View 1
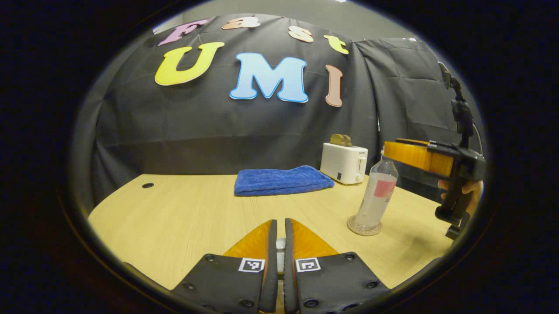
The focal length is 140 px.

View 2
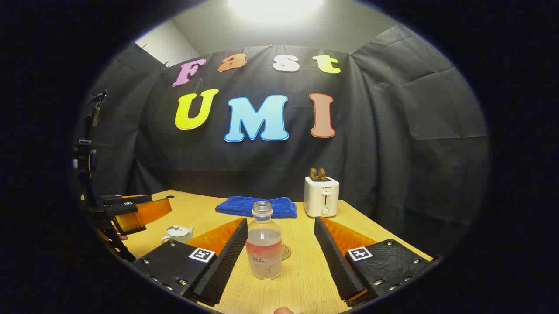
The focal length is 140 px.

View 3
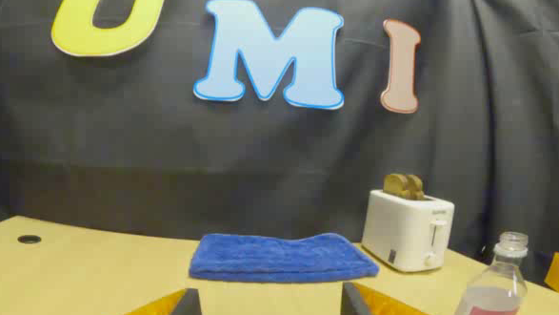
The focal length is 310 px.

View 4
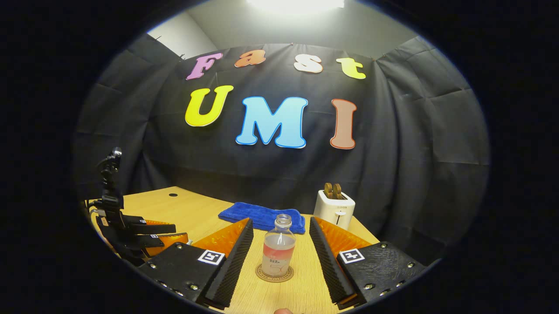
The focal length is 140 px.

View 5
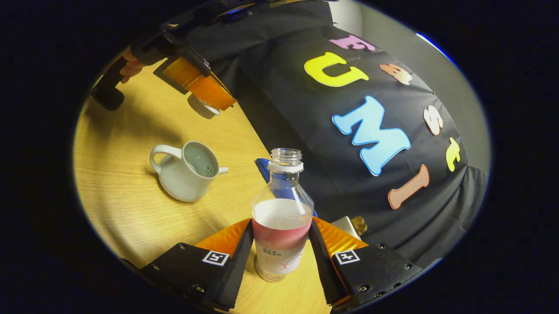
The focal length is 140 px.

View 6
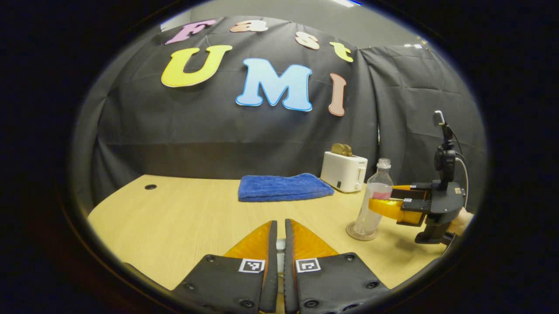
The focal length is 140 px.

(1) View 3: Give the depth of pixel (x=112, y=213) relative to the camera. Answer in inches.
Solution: about 26.1 in
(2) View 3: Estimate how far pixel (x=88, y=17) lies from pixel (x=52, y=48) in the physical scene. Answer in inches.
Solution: about 5.2 in
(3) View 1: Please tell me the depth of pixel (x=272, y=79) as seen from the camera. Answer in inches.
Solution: about 22.2 in
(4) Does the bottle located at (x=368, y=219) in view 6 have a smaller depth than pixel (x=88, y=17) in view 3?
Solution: yes
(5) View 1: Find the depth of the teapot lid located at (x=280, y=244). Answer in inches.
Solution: about 3.7 in
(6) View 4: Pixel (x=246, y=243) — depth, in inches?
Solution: about 4.0 in
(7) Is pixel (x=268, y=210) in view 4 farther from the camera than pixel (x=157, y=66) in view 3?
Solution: no
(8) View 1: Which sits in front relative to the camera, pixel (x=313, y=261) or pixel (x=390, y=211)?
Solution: pixel (x=313, y=261)
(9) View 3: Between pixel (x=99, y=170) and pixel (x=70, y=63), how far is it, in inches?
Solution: about 12.8 in
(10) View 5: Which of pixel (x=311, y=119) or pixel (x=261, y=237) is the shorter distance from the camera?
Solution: pixel (x=261, y=237)
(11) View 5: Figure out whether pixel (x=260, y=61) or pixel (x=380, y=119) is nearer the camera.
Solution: pixel (x=380, y=119)
